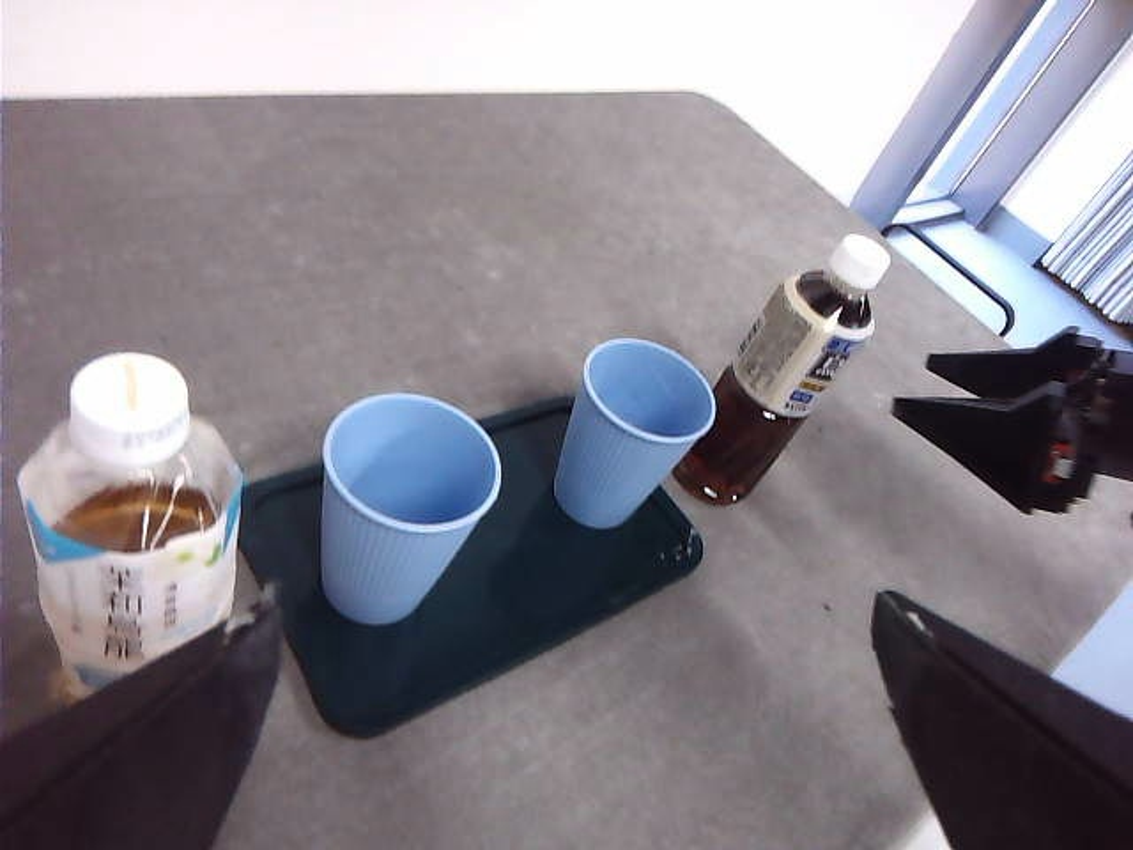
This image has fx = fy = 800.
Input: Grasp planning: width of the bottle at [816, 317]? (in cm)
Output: 5.7 cm
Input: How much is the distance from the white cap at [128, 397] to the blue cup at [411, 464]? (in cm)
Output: 20.1 cm
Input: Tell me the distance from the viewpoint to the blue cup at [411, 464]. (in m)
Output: 0.426 m
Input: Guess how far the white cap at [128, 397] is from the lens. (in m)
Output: 0.231 m
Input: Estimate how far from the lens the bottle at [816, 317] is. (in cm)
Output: 46.1 cm
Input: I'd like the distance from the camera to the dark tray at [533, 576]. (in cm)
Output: 49.2 cm
